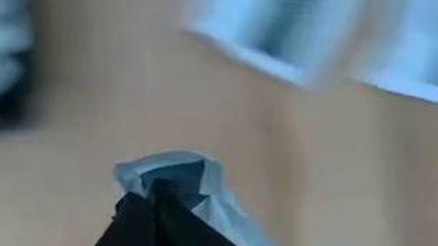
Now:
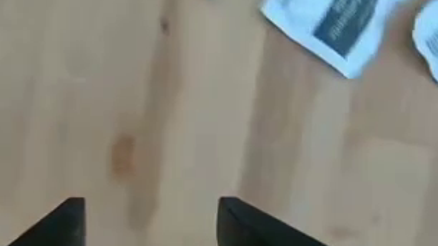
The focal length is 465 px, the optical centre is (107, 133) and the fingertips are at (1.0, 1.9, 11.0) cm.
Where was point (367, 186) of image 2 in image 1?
out of view
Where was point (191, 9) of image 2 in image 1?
[289, 104]
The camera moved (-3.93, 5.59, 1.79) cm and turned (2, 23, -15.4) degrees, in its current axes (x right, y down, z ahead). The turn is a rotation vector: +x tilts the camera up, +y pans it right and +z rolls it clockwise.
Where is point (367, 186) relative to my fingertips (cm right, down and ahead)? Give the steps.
Match in image 1: out of view, so can't triangulate
Depth by eye ~ 20.9 cm
Right of the camera = (x - centre x) * depth / focal length = (367 - 107) * 20.9 / 465 = 11.7 cm
Down from the camera = (y - centre y) * depth / focal length = (186 - 133) * 20.9 / 465 = 2.4 cm
Offset = (right, down, depth) - fingertips = (11.7, 2.4, 20.9) - (1.0, 1.9, 11.0) = (10.7, 0.5, 9.9) cm
Between the fingers? no
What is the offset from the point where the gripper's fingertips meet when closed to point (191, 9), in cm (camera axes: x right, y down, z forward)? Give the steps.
Match in image 1: (289, 104)
Lens distortion: small
Corrected for the turn = (289, 104) rotated by (-2, -23, 15.4) degrees = (95, 144)
Disparity in y = 144 - 9 = 135 px
Pixels from centre = 144 - 133 = 11 px
Depth = (focal length * move down - pixels from centre * move ahead) / disparity = (465 * 5.59 - 11 * 1.79) / 135 = (2599.35 - 19.69) / 135 = 2579.66 / 135 = 19.1 cm
Right of the camera = (x - centre x) * depth / focal length = (191 - 107) * 19.1 / 465 = 3.5 cm
Down from the camera = (y - centre y) * depth / focal length = (9 - 133) * 19.1 / 465 = -5.1 cm
Offset = (right, down, depth) - fingertips = (3.5, -5.1, 19.1) - (1.0, 1.9, 11.0) = (2.5, -7.0, 8.1) cm
Between the fingers? no
